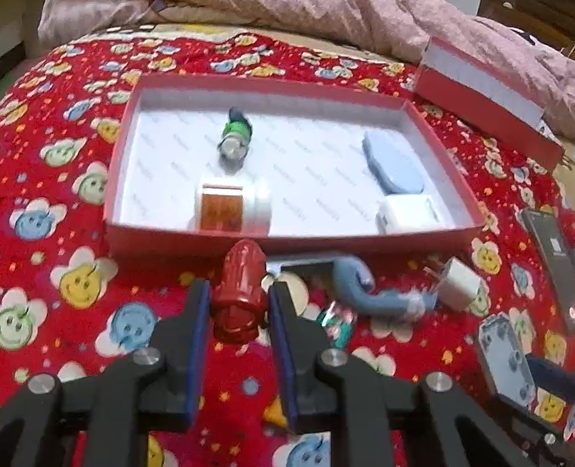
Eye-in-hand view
Taking point <219, 158> as the reference, how far behind it is point <406, 4> in depth? Give it in inches. Leave out the unit.
17.2

I'd like the distance from the camera to point <51, 398>. Give it in inches. Leave out the unit.
2.3

What's the spatial distance between point <131, 126> and point <513, 55>? Give it in inches. Leave out the unit.
36.4

If I'm looking through this camera, how far away is point <131, 126>? Give it in inches. Leave out the unit.
9.7

How far is point <513, 55> from where the picture was taken? Give it in inches. Leave out the unit.
26.6

Is the camera more than 3 inches away from point <3, 240>?
yes

What distance separates point <47, 16> from the camera? Give it in inches. Leave out the unit.
20.9

Based on this photo, what's the distance between point <3, 240> and point <51, 398>? Give it in inches. Leave out the unit.
6.9

